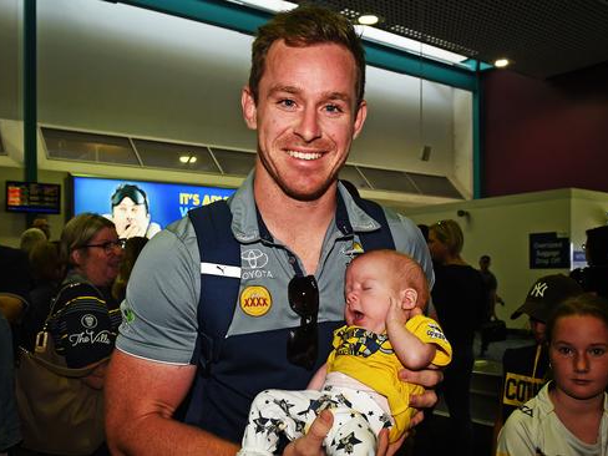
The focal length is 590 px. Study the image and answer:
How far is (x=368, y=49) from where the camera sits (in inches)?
438

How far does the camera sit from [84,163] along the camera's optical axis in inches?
322

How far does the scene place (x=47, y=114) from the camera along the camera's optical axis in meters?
8.32

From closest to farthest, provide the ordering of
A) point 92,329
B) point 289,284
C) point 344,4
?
point 289,284 → point 92,329 → point 344,4

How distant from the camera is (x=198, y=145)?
31.8 ft

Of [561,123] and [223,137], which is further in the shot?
[561,123]

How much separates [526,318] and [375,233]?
371 inches

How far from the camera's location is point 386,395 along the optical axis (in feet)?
4.84

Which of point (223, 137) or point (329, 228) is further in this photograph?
point (223, 137)

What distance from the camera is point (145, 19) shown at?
919 cm

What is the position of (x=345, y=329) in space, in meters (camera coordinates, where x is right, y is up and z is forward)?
(0.11, -0.26, 1.53)

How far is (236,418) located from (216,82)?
915 cm

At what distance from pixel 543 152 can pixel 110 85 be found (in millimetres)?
8813

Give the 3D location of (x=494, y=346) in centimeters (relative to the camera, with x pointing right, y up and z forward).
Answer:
(289, -181, 890)

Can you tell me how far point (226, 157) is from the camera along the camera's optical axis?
32.4 feet

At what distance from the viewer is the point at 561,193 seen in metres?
9.03

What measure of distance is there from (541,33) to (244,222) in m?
9.56

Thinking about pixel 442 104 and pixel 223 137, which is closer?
pixel 223 137

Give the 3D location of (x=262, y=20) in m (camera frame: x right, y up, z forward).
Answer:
(-0.69, 3.42, 9.73)

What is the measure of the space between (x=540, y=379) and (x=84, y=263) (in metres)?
2.38

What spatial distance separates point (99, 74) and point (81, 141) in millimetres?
1112

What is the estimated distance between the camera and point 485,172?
44.4 ft

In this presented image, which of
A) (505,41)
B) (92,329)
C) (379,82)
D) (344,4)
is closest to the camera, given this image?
(92,329)
